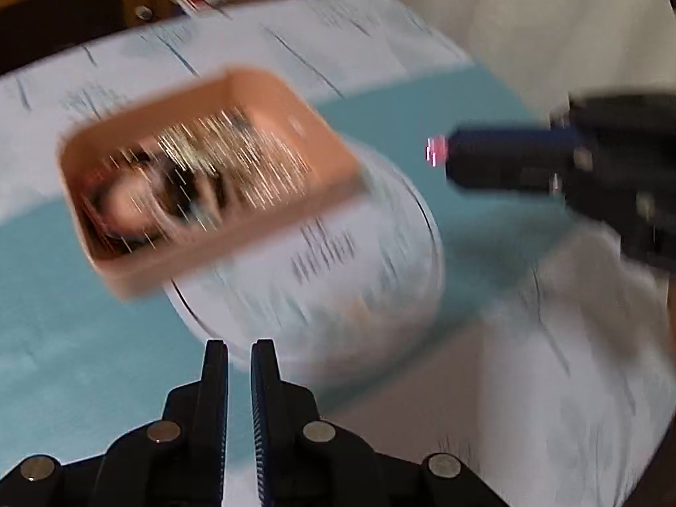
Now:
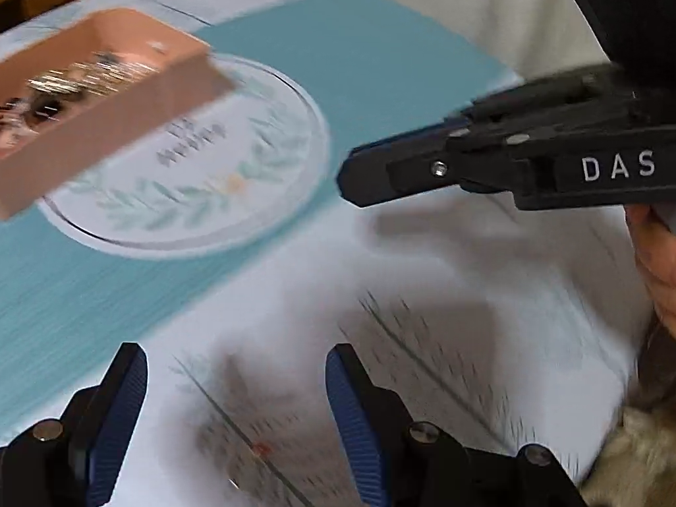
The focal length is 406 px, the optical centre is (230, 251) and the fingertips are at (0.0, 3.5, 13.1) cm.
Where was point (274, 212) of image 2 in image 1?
[389, 352]
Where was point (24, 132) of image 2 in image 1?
[155, 212]
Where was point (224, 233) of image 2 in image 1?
[344, 365]
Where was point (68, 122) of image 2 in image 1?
[217, 236]
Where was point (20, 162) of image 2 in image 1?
[163, 263]
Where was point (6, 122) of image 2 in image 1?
[127, 177]
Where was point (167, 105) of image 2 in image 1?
[306, 209]
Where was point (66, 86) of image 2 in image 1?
[204, 166]
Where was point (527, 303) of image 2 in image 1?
[558, 455]
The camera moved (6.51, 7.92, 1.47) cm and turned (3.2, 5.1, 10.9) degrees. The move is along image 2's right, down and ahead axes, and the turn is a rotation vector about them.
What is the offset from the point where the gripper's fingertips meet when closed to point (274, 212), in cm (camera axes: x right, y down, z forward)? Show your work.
Same point in image 1: (389, 352)
Lens distortion: large, but it has little effect on this depth
With the camera's turn undone = (389, 352) rotated by (-3.2, -5.1, -10.9) degrees = (368, 345)
Shift in y = 345 − 212 = 133 px
Pixels from centre = 345 − 251 = 94 px
Depth = (focal length × move down − pixels from centre × move ahead) ÷ shift = (406 × 7.92 − 94 × 1.47) ÷ 133 = (3215.52 − 138.18) ÷ 133 = 3077.34 ÷ 133 = 23.1 cm
Right of the camera = (x − centre x) × depth ÷ focal length = (274 − 230) × 23.1 ÷ 406 = 2.5 cm
Down from the camera = (y − centre y) × depth ÷ focal length = (212 − 251) × 23.1 ÷ 406 = -2.2 cm
From the fingertips = (right, down, depth) − fingertips = (2.5, -2.2, 23.1) − (0.0, 3.5, 13.1) = (2.5, -5.7, 10.0) cm
Between the fingers? no
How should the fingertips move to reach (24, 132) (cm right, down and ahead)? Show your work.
Same point in image 1: (155, 212)
Lens distortion: too large to triangulate
Depth by eye ≈ 23.2 cm
Right of the camera ≈ -13.5 cm
Down from the camera ≈ -7.8 cm
From the fingertips = (right, down, depth) − fingertips = (-13.5, -7.8, 23.2) − (0.0, 3.5, 13.1) = (-13.5, -11.3, 10.1) cm
Between the fingers? no
